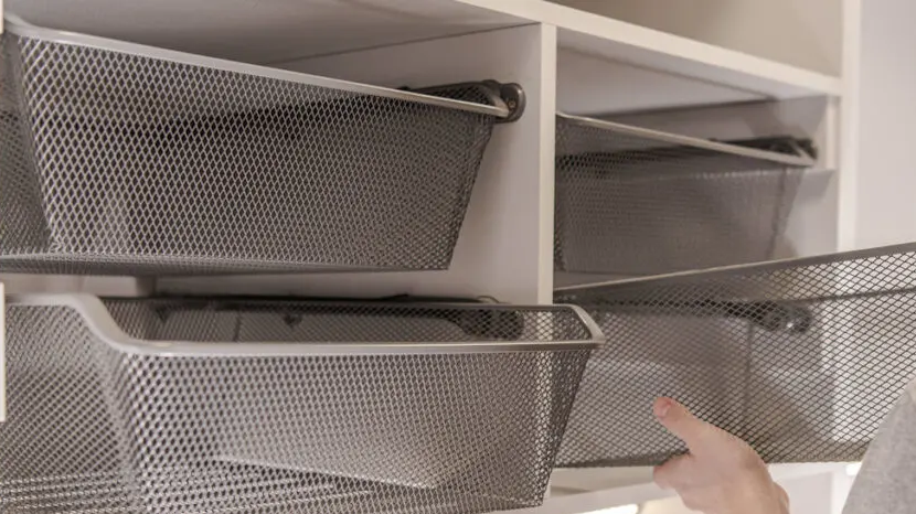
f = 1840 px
**Question:** So how far away from us is the basket rim at <146, 346> in this picture? Tell me briefly.
**Answer:** The basket rim at <146, 346> sits about 1.36 m away.

**Question:** Is the separation between the metal mesh basket at <274, 417> and the camera under 3 m? Write 1 for yes and 0 for no.
**Answer:** 1

**Question:** How far into the scene is the surface at <651, 202>, counting from the camera? Tell me briefly.
**Answer:** Roughly 2.07 m.

**Question:** Camera distance of the surface at <625, 394>? Tell me briefly.
**Answer:** It's about 1.89 m away.

**Question:** The surface at <492, 243> closer than 4.4 m to the lens? Write 1 for yes and 0 for no.
**Answer:** 1

**Question:** How far is the basket rim at <146, 346> to the metal mesh basket at <274, 417>? Tell me briefly.
**Answer:** 0.15 m

**Question:** Quick one: depth of the surface at <630, 451>? Tell me briefly.
**Answer:** Somewhere near 1.91 m.

